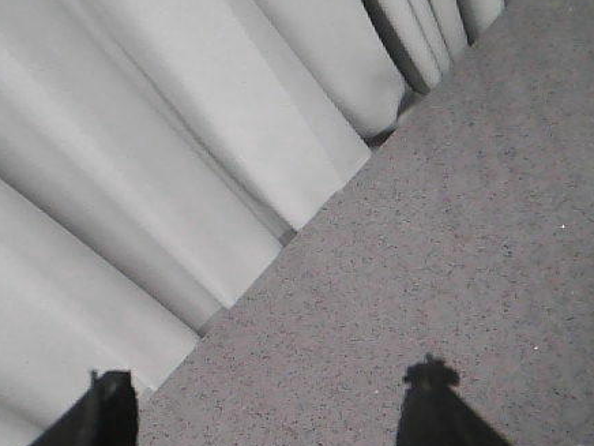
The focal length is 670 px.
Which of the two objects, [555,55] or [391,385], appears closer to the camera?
[391,385]

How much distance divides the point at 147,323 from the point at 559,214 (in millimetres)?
391

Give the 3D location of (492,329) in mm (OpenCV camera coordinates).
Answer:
(162, 89, 568)

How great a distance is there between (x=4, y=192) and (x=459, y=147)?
0.445m

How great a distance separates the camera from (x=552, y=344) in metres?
0.539

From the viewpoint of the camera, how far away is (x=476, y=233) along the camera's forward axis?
0.635 metres

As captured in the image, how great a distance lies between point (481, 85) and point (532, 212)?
0.192m

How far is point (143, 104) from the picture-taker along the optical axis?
1.877ft

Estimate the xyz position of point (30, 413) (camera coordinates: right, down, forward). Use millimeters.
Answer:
(-252, 180, 628)

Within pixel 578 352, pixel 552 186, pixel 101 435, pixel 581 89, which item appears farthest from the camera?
pixel 581 89

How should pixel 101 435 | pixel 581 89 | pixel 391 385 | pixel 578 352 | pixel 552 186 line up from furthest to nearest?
1. pixel 581 89
2. pixel 552 186
3. pixel 391 385
4. pixel 578 352
5. pixel 101 435

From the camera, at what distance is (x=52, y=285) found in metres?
0.546

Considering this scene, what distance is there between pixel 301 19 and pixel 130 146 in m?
0.235

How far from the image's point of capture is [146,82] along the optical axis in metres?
0.584

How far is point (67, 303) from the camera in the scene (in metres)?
0.563

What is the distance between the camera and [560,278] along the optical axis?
57.2 centimetres

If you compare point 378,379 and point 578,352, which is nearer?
point 578,352

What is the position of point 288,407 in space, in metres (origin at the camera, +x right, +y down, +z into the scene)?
(-0.008, 0.164, 0.600)

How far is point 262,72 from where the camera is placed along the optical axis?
0.611 m

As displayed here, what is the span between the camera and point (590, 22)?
74.6 cm

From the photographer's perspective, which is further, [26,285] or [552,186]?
[552,186]

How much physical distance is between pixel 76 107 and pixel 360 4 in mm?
338

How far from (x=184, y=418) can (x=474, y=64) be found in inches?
19.67
